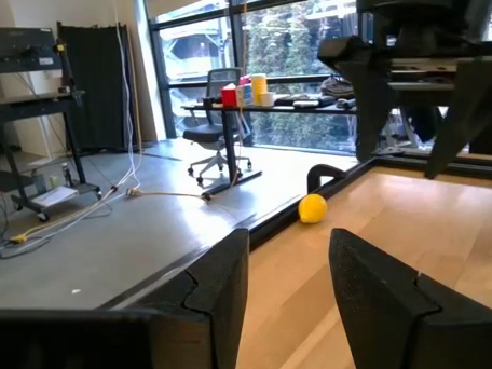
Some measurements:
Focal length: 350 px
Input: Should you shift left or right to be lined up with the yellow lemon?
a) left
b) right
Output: b
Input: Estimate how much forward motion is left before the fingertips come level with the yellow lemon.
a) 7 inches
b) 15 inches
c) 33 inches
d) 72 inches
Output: b
